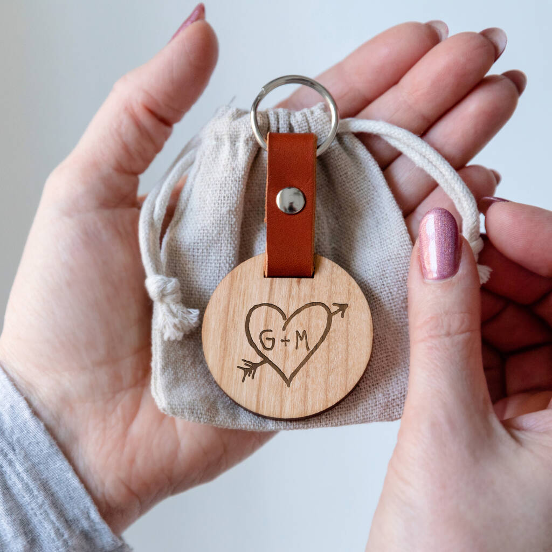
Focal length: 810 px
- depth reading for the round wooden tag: 0.231 metres
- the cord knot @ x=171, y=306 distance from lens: 0.232 metres
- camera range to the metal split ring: 0.241 metres
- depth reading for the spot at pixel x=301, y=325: 0.231 metres
